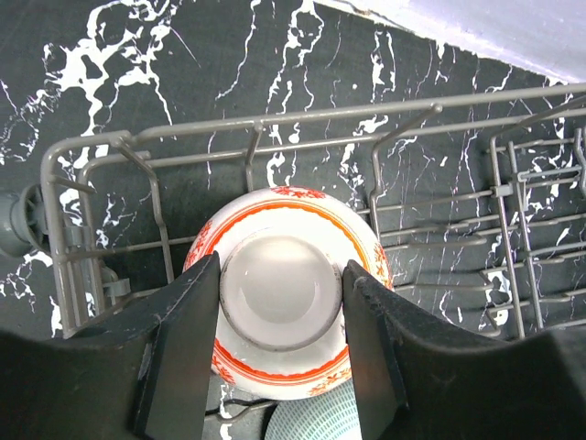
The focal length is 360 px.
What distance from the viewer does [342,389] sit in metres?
0.237

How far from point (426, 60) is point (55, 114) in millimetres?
260

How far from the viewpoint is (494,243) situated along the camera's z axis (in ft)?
0.886

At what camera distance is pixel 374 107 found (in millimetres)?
164

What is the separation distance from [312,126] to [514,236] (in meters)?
0.176

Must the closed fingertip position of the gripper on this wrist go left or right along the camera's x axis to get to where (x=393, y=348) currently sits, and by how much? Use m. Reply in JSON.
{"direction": "right", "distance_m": 0.025}

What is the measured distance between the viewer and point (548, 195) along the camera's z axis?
10.96 inches

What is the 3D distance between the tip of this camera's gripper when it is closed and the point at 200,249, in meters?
0.038

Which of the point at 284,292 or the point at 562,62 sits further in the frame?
the point at 562,62

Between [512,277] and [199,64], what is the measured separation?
272 millimetres

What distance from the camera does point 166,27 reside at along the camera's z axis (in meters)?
0.237

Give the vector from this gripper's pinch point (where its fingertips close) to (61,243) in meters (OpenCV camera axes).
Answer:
(-0.093, -0.010, 0.000)

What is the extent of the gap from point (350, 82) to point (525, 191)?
15.6 centimetres

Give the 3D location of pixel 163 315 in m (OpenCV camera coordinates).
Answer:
(-0.030, 0.023, 0.088)

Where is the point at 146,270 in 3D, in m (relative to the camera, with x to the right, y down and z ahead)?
(-0.089, 0.031, 0.229)

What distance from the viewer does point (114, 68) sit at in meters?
0.230

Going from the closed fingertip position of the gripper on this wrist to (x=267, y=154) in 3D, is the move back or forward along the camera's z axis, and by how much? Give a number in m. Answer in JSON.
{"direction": "forward", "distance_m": 0.095}

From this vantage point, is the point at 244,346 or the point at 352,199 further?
the point at 352,199

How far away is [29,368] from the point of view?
44 millimetres

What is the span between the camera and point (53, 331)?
218 mm

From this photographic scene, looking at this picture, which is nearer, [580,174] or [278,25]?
[278,25]

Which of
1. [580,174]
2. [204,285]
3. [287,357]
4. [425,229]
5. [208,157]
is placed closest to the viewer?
[204,285]

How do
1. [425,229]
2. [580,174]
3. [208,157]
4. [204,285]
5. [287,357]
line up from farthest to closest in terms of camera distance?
[580,174]
[425,229]
[208,157]
[287,357]
[204,285]

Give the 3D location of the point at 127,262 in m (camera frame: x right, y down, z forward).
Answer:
(-0.101, 0.025, 0.227)

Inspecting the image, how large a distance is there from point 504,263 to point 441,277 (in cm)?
5.3

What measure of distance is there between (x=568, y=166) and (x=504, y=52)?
103 millimetres

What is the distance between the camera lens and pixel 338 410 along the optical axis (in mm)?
233
